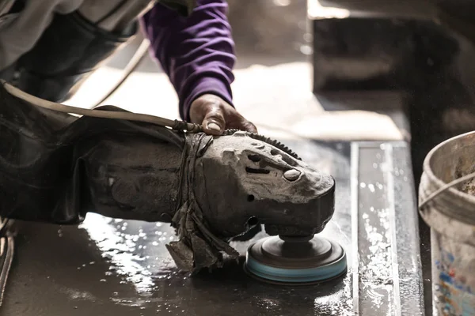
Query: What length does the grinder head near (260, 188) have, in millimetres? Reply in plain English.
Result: 145 millimeters end to end.
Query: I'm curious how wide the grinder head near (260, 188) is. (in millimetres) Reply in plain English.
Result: Looks like 97 millimeters.
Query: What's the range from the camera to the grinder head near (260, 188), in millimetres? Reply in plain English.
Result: Looks like 1101 millimeters.
